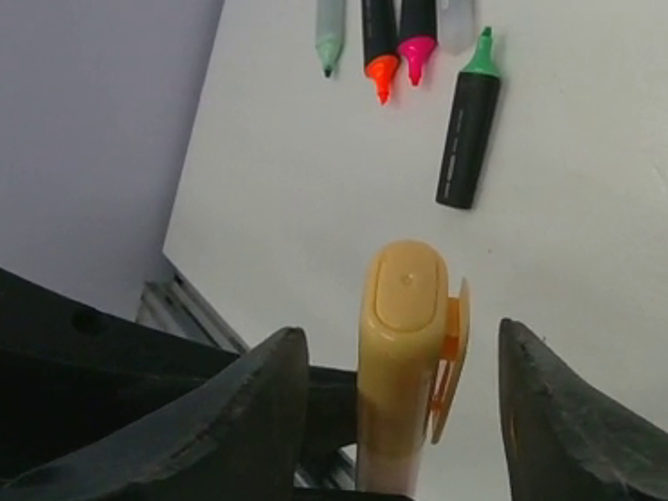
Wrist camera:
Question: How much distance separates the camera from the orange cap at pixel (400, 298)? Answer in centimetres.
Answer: 11.7 centimetres

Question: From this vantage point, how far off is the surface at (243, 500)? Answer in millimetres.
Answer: 100 millimetres

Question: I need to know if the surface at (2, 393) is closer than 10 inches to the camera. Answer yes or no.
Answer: yes

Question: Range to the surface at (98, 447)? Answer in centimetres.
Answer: 8.9 centimetres

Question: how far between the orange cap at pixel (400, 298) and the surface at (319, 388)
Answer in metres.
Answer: 0.059 metres

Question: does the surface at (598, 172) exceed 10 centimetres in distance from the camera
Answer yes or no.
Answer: yes

